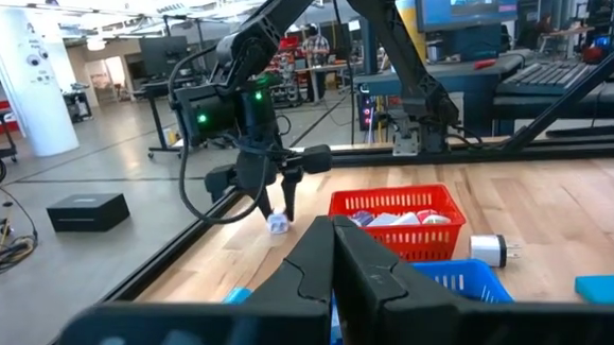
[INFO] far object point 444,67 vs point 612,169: point 444,67
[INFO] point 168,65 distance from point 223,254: 142.7 in
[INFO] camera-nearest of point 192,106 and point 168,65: point 192,106
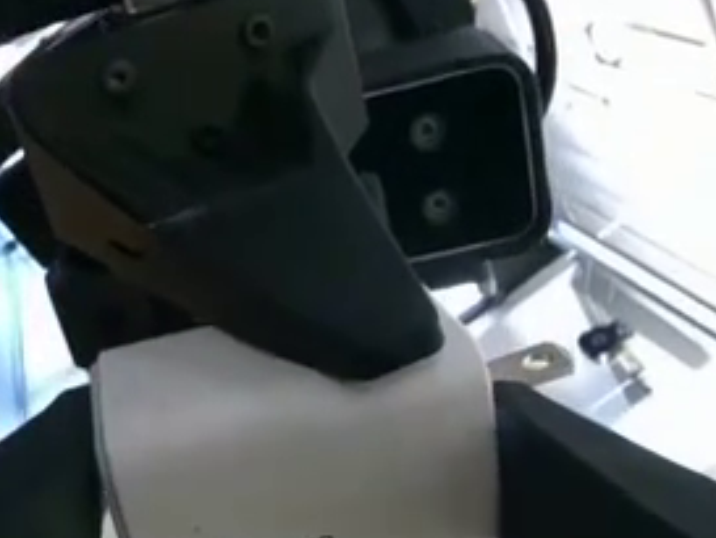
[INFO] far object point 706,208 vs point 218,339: point 706,208
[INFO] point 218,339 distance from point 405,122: 3.8 in
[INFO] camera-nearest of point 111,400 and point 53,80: point 111,400
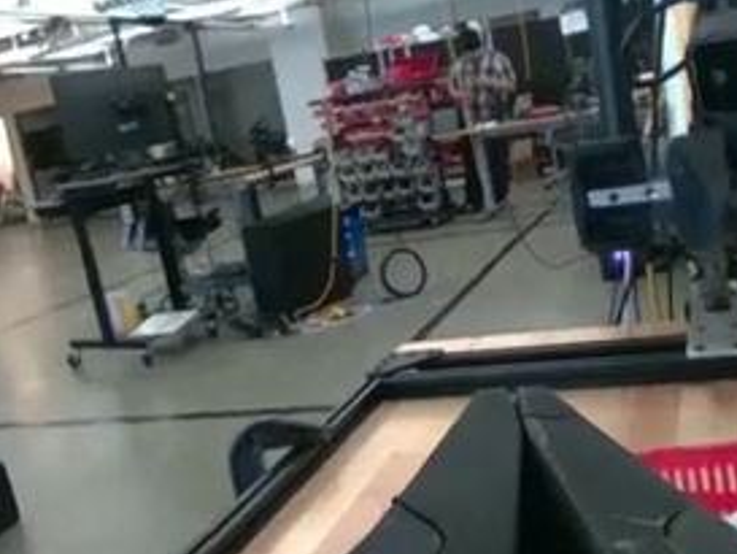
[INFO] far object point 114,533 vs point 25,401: point 25,401
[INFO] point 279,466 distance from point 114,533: 83.5 in
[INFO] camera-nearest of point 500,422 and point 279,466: point 500,422
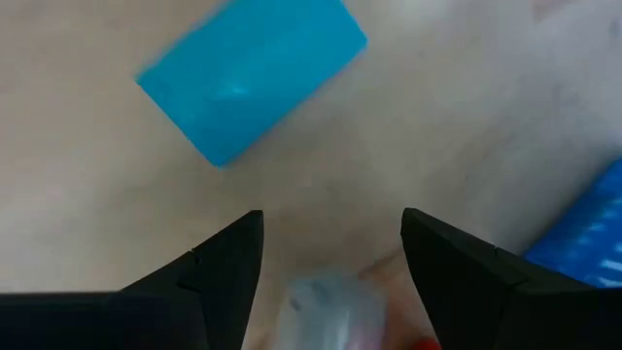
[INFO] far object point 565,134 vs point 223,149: point 565,134
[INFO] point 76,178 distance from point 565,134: 7.5 in
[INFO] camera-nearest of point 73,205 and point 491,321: point 491,321
